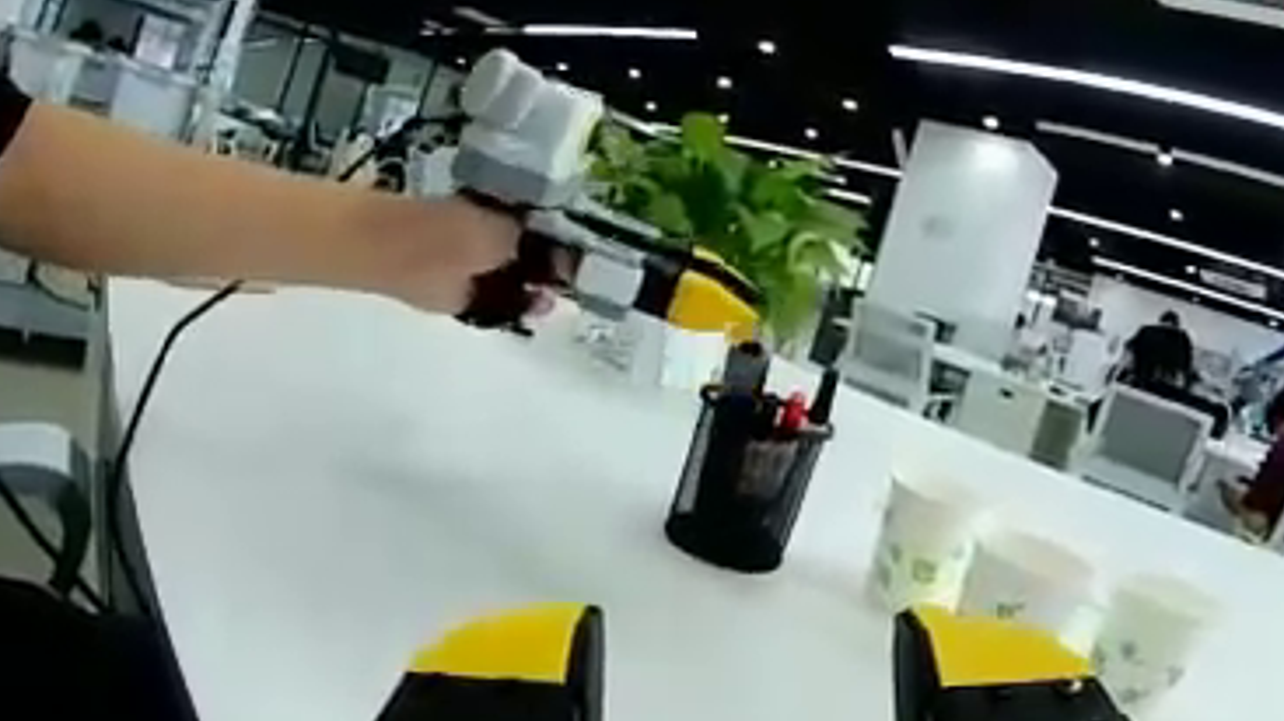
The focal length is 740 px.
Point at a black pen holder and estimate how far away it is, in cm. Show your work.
Position in the image: (743, 484)
Edge pixels: (688, 463), (799, 505)
Span in the image = sqrt((799 - 688)**2 + (505 - 463)**2) = 119 px
Actual span ~ 7.4 cm
Depth = focal length * actual span / span in the image = 740 * 7.4 / 119 = 46.0 cm
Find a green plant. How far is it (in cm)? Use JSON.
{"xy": [750, 211], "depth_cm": 86.0}
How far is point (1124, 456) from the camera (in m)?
2.455
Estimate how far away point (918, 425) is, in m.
1.184
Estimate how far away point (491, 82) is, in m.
0.364
